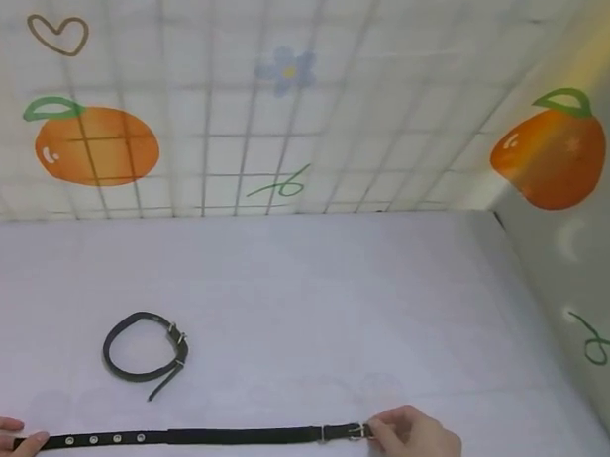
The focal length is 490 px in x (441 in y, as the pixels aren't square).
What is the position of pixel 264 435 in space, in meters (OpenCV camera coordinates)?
(-0.048, 0.275, 0.573)

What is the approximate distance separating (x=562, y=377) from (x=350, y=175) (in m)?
0.409

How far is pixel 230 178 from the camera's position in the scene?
718 mm

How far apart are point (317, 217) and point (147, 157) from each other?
1.012ft

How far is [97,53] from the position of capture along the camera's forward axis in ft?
1.615

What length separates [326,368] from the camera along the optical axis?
648mm

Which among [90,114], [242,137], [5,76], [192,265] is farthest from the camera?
[192,265]

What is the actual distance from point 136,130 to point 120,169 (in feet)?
0.288

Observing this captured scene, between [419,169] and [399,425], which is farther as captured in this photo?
[419,169]

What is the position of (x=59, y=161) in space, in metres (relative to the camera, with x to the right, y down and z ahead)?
(-0.324, -0.101, 0.613)

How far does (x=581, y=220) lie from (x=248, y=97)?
1.513ft

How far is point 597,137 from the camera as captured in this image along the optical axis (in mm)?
674

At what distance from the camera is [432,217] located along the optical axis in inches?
33.91

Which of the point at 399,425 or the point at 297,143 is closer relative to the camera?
the point at 399,425

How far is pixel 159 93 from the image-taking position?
55.6 cm

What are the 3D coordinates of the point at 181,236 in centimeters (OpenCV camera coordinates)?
(-19.3, 1.3, 75.0)

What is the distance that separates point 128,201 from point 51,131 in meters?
0.185

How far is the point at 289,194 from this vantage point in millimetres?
765

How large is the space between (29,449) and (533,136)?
2.531 ft

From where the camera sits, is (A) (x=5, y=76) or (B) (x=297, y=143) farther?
(B) (x=297, y=143)

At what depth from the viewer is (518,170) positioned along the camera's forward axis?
2.564ft

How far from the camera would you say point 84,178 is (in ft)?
2.154

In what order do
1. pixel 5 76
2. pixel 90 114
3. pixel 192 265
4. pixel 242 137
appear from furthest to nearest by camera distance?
pixel 192 265, pixel 242 137, pixel 90 114, pixel 5 76
